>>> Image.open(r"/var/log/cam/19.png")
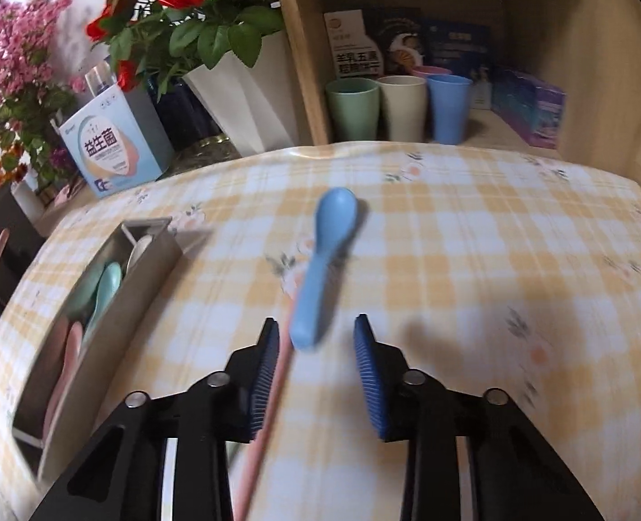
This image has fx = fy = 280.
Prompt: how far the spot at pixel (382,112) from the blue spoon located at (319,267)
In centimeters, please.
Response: 27.3 centimetres

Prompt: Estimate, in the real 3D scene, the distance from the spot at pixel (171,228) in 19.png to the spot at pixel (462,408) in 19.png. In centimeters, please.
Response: 33.1 centimetres

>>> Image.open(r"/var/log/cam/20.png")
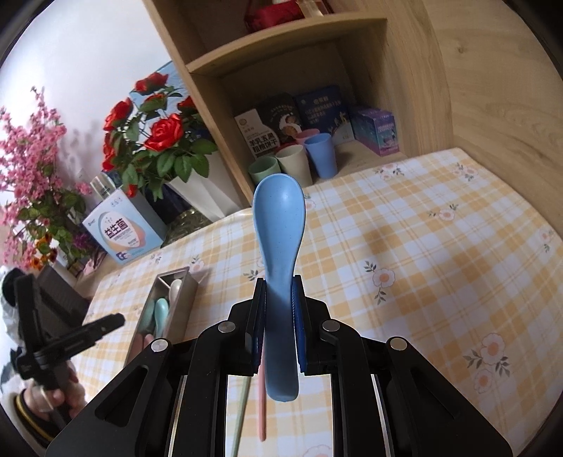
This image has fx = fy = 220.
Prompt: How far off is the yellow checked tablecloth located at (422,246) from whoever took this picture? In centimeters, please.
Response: 25.8 centimetres

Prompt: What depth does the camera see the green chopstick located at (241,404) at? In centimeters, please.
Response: 19.4 centimetres

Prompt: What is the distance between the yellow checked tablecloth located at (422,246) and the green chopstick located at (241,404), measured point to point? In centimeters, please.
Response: 31.4 centimetres

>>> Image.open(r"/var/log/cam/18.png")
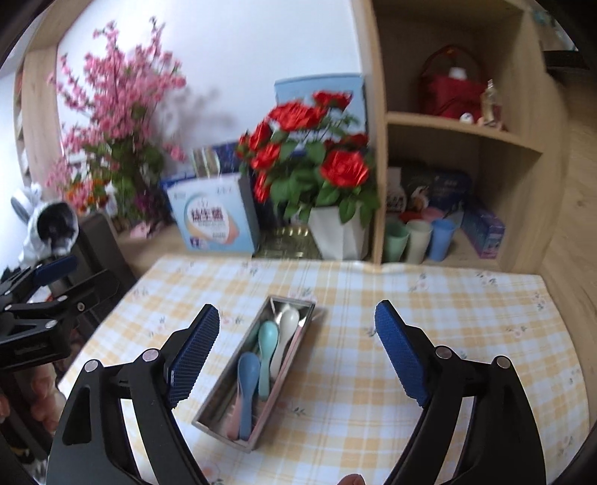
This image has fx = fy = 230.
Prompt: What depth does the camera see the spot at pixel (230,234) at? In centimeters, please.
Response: 69.2 centimetres

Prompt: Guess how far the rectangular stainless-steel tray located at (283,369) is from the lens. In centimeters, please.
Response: 32.8 centimetres

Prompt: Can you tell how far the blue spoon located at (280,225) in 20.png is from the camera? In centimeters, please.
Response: 13.8 centimetres

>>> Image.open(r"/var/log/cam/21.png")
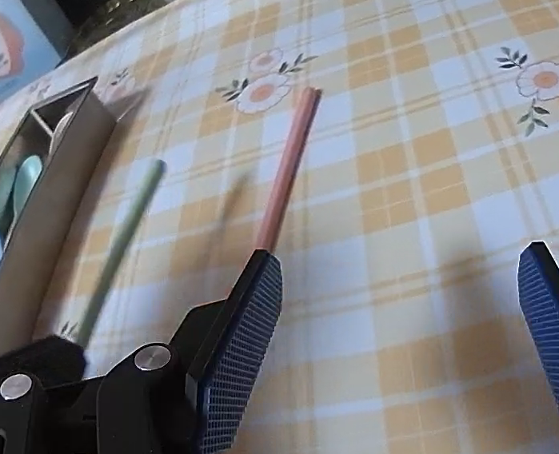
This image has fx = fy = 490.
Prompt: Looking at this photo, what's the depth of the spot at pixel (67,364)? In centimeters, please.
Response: 18.4 centimetres

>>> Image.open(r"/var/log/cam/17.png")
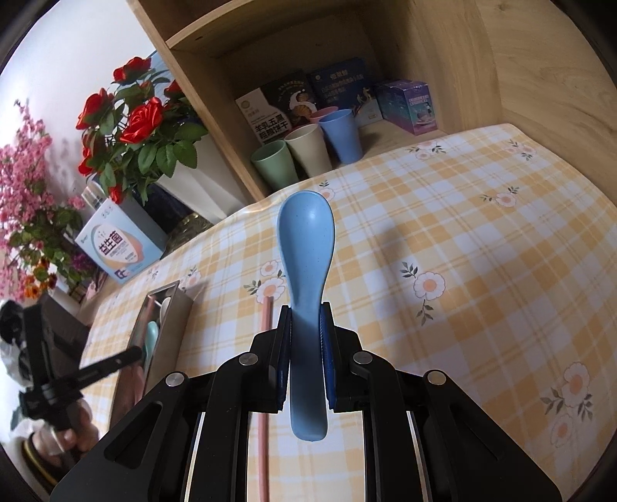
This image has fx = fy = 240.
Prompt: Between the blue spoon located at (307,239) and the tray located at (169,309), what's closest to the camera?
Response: the blue spoon

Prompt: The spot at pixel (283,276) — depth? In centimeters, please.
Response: 28.6 centimetres

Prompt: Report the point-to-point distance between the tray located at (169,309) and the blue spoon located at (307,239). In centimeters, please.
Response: 24.3 centimetres

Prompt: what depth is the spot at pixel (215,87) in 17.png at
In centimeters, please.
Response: 35.8 centimetres

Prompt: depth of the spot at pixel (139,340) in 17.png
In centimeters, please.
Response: 28.8 centimetres

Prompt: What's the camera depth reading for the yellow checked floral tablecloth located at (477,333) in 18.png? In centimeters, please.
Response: 32.7 centimetres

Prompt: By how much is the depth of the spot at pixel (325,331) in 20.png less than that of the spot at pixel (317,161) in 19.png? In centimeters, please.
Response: 24.4 centimetres

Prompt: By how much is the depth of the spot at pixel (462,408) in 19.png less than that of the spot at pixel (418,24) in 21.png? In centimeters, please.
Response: 22.0 centimetres

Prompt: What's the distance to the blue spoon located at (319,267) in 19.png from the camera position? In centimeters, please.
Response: 19.3 centimetres

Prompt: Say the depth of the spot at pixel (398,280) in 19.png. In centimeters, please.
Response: 19.6 centimetres

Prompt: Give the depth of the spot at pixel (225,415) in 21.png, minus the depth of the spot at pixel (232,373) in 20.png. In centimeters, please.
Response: 2.1 centimetres

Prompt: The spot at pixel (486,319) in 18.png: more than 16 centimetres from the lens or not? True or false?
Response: true

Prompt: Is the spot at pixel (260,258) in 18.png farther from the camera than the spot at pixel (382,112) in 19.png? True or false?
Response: true

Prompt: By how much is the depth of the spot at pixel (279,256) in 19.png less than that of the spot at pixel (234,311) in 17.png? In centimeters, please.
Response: 4.7 centimetres

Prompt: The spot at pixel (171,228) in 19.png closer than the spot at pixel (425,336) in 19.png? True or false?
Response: false

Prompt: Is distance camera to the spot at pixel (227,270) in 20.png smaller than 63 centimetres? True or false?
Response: true

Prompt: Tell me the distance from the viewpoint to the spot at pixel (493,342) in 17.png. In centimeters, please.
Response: 13.3 centimetres

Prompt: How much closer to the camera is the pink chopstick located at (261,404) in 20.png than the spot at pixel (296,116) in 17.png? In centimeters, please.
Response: 30.6 centimetres

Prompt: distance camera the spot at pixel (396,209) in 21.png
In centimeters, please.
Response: 21.5 centimetres

